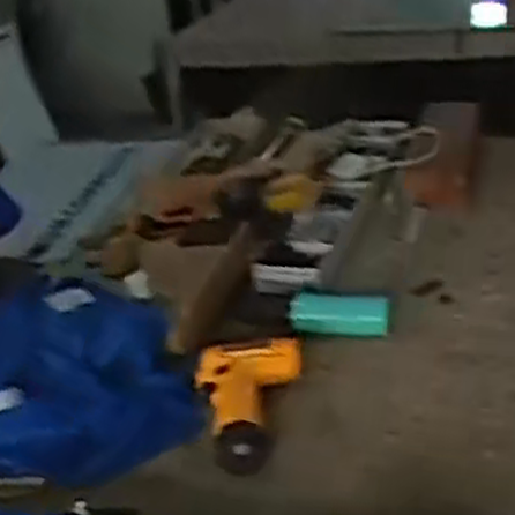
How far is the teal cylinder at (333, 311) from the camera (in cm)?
119.9
